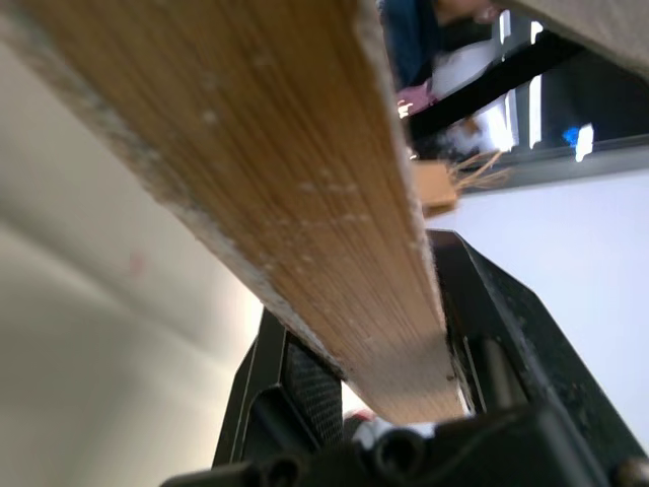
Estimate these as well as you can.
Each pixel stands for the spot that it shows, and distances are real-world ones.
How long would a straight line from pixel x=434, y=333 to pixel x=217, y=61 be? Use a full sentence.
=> Measured in 3D, the distance from pixel x=434, y=333 to pixel x=217, y=61 is 5.1 cm.
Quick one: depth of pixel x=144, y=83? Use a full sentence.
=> Relative to the camera, pixel x=144, y=83 sits at a depth of 4.5 cm.
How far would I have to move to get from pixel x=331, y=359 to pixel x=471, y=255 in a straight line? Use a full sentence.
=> The segment joining pixel x=331, y=359 and pixel x=471, y=255 has a length of 3.2 cm.
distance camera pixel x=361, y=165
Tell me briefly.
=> Pixel x=361, y=165 sits 5.4 cm from the camera.
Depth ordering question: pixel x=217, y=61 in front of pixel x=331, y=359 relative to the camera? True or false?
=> true
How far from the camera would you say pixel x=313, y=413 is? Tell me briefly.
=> Judging by eye, pixel x=313, y=413 is 7.1 cm from the camera.
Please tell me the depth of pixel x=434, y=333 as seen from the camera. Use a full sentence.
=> Seen from the camera, pixel x=434, y=333 lies at a depth of 6.5 cm.
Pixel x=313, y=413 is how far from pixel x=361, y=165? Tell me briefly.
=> distance from pixel x=361, y=165 to pixel x=313, y=413 is roughly 4.4 cm
